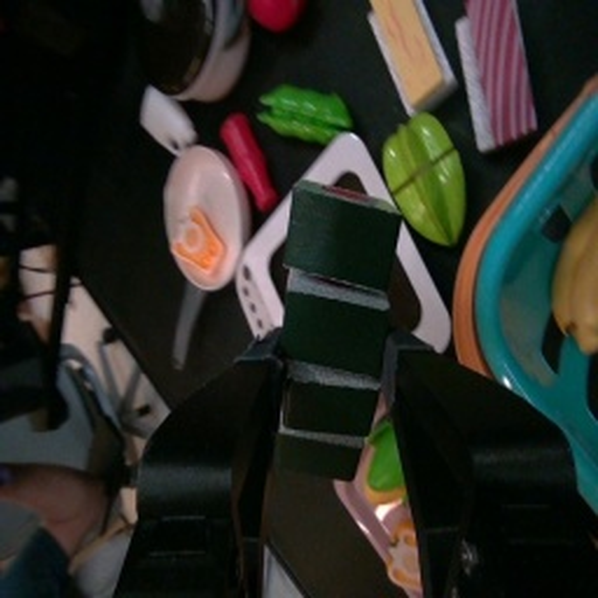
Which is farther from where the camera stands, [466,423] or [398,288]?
[398,288]

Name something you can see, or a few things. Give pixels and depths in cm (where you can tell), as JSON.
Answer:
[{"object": "white stove", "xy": [402, 234]}, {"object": "egg", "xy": [202, 234], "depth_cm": 41.5}]

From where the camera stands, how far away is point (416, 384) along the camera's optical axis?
97mm

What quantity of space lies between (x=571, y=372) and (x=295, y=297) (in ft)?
0.71

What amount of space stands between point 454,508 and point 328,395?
0.04 meters

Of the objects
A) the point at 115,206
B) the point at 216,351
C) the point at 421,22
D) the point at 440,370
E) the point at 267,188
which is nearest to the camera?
the point at 440,370

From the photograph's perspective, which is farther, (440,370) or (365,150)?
(365,150)

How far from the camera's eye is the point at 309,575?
407mm

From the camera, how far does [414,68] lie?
266 millimetres

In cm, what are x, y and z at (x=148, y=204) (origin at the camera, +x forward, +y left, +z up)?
(50.0, 20.6, 9.8)

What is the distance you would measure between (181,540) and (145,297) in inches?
19.64

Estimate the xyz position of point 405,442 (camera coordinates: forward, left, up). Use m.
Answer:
(0.115, -0.034, -0.034)

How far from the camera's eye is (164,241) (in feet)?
1.60

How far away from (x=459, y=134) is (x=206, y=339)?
32.7cm

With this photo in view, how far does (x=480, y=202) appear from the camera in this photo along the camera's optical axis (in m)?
0.27

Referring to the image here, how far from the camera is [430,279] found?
0.28m

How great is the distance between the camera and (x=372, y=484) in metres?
0.31

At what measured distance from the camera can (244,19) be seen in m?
0.35
